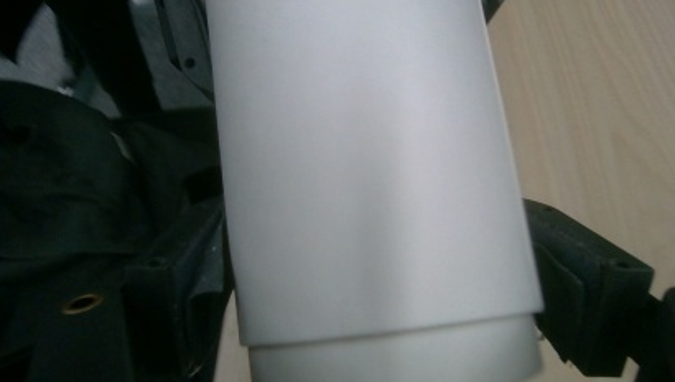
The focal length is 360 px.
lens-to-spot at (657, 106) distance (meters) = 0.25
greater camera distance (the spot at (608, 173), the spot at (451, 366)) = spot at (608, 173)
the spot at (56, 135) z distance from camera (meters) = 0.27
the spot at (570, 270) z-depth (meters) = 0.07
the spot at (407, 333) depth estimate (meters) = 0.07
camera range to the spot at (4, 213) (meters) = 0.23
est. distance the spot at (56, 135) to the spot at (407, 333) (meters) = 0.32
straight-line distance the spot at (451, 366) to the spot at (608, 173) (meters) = 0.22
